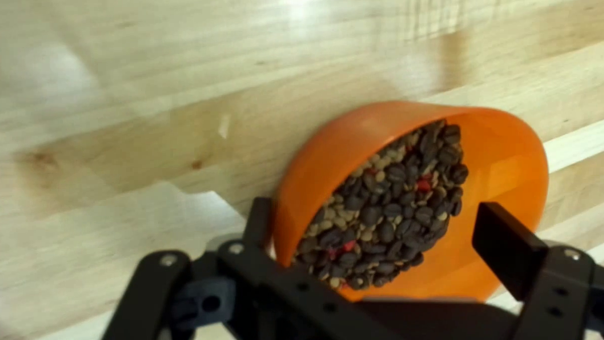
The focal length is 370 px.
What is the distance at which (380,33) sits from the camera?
14.2cm

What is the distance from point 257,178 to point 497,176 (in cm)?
11.8

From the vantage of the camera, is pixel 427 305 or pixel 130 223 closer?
pixel 427 305

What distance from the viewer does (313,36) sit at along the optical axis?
0.435 feet

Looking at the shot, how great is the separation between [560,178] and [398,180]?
13.9 centimetres

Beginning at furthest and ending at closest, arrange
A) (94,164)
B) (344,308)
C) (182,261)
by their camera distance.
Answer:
(94,164) → (182,261) → (344,308)

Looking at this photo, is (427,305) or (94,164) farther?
(94,164)

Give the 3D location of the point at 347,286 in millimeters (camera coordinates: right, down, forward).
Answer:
(23, 59, 187)

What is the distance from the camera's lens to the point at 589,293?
9.1 centimetres

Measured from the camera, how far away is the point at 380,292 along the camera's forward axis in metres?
0.198

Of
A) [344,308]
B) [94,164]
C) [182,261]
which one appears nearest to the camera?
[344,308]

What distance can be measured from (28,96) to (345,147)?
0.324 ft

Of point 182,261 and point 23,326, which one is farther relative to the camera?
point 23,326

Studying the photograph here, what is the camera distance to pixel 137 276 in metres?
0.098

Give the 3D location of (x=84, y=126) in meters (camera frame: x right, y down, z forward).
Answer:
(-0.069, -0.014, 0.118)

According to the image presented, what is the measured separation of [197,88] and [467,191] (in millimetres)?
142

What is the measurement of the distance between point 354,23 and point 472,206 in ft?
0.381

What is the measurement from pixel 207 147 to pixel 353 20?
7.1 cm

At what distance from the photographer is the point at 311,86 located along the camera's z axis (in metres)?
0.141

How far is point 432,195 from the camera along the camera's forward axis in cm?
18.0

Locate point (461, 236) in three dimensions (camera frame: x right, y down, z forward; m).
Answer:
(0.086, 0.036, 0.198)

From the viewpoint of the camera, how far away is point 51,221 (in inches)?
5.02

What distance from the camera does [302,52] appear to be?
134 millimetres
